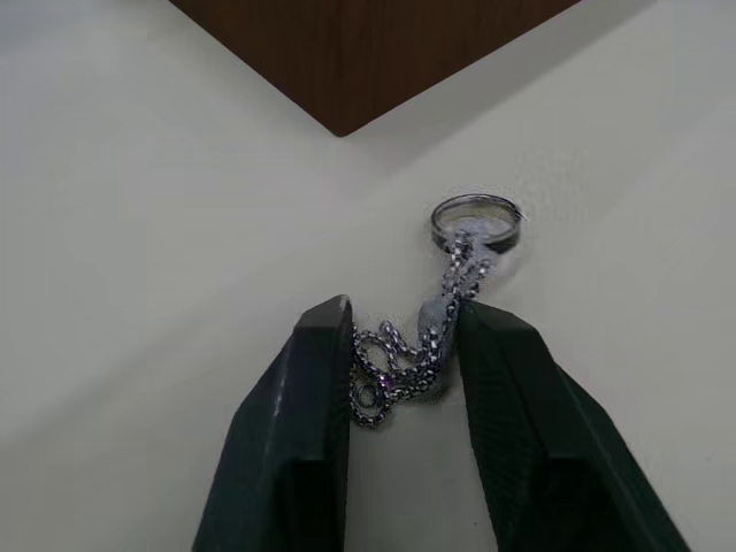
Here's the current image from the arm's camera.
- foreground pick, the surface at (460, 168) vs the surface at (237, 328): The surface at (237, 328).
